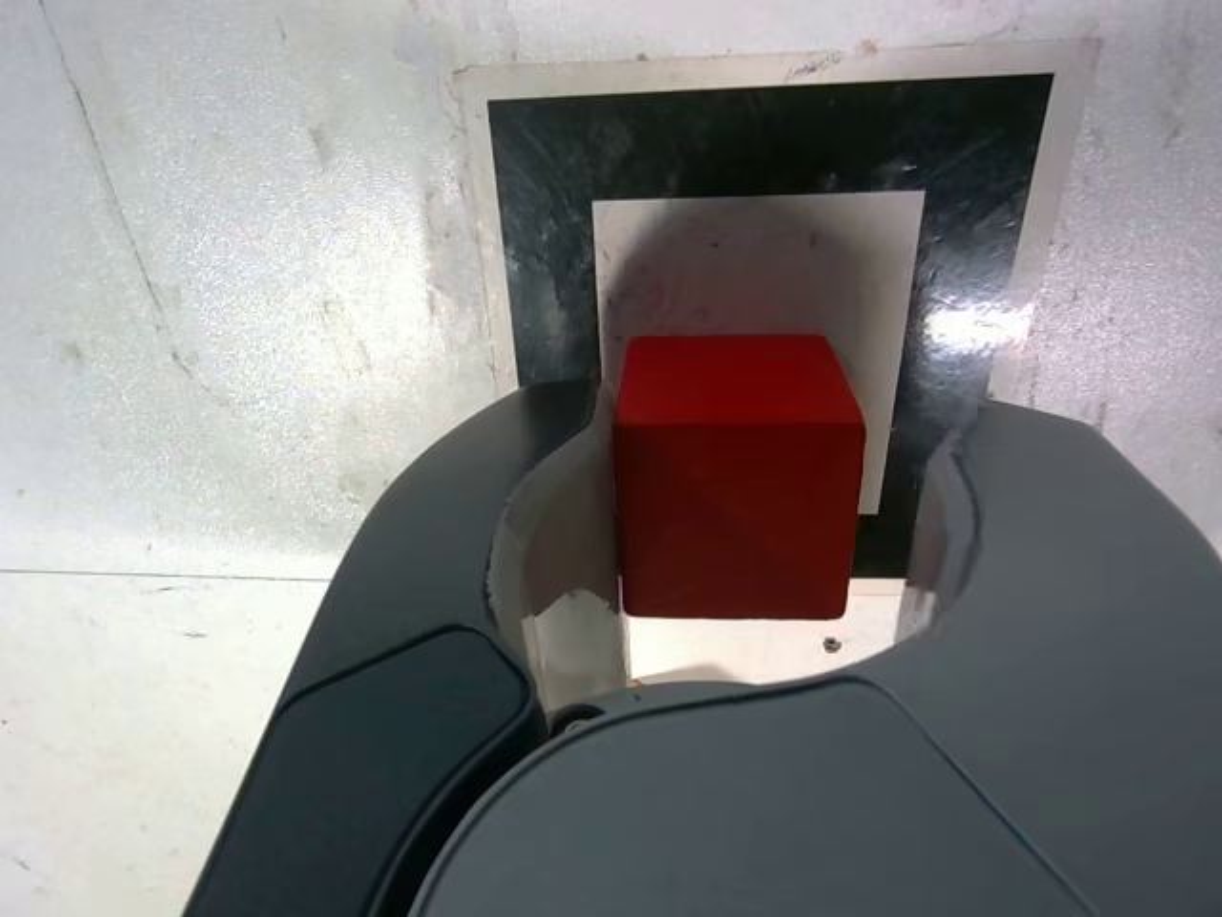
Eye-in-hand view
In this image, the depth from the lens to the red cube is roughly 115mm.
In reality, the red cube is 37mm wide.
